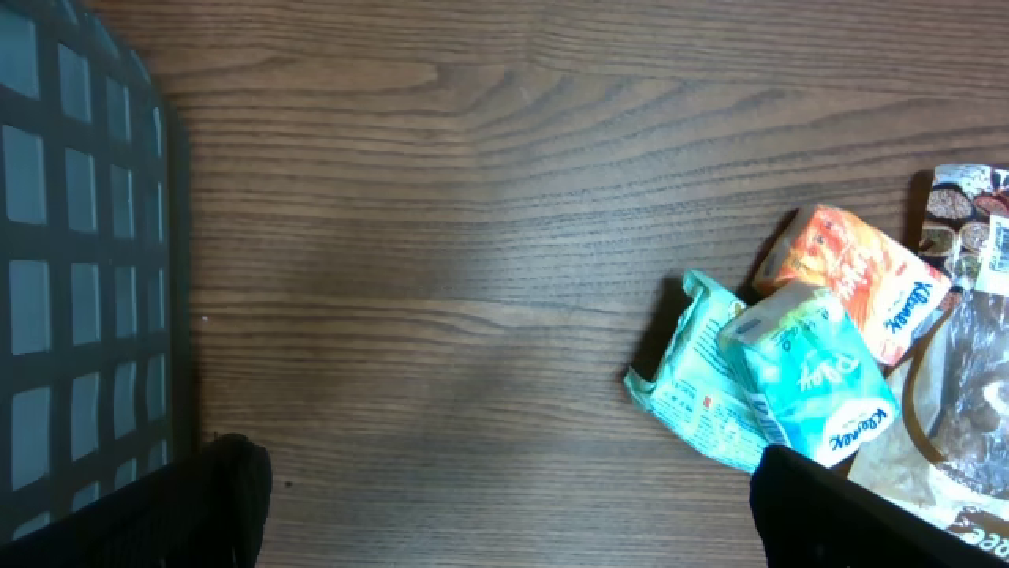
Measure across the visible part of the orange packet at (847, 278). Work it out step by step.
True size ≈ 7.9 cm
Edges: (779, 237), (919, 322)
Size in pixels = √((919 − 779)² + (322 − 237)²) = 164 px
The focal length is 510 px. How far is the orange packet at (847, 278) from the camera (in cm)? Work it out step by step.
Depth = focal length × true size / size in pixels = 510 × 7.9 / 164 = 24.6 cm
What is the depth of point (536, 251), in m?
0.269
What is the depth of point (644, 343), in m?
0.272
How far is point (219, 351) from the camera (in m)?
0.262
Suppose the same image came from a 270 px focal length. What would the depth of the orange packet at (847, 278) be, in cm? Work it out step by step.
Depth = focal length × true size / size in pixels = 270 × 7.9 / 164 = 13.0 cm
